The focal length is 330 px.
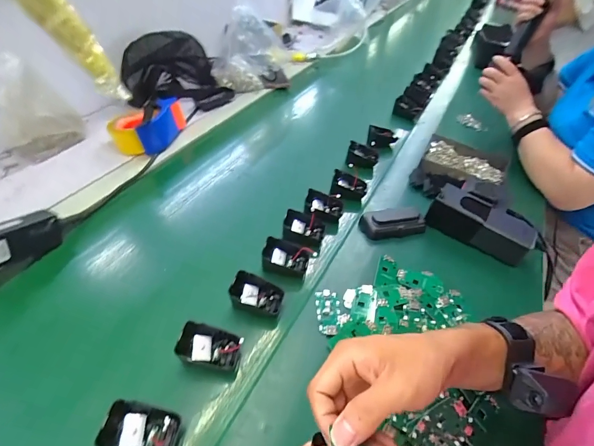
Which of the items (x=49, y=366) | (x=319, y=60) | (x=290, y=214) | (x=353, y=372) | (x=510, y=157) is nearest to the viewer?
(x=353, y=372)

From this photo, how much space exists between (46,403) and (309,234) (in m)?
0.528

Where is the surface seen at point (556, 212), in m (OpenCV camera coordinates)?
(0.540, -0.022, 0.697)

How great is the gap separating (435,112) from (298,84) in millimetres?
480

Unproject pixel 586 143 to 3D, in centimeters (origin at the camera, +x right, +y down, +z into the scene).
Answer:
(54.3, -14.9, 62.8)

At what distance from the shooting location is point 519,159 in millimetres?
705

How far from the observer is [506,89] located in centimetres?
74.1

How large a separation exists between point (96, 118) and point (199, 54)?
1.009 feet

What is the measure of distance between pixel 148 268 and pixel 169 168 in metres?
0.255

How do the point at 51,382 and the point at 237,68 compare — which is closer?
the point at 51,382

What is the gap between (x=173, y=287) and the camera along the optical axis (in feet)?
2.735

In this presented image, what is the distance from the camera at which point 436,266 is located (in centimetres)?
54.7

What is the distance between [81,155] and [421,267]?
68.0 centimetres

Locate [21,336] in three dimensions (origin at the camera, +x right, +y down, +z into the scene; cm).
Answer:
(-46.1, 19.0, 56.0)

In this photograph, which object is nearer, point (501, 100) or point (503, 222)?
point (503, 222)

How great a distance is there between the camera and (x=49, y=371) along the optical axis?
0.586m

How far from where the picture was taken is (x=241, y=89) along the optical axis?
91.4cm

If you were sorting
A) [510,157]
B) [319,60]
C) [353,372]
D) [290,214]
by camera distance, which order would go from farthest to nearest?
[319,60], [510,157], [290,214], [353,372]

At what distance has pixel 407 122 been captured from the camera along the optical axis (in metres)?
0.905

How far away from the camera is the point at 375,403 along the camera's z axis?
0.767 ft

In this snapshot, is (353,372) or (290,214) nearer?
(353,372)

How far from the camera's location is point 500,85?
2.441 ft

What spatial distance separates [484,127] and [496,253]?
1.483ft
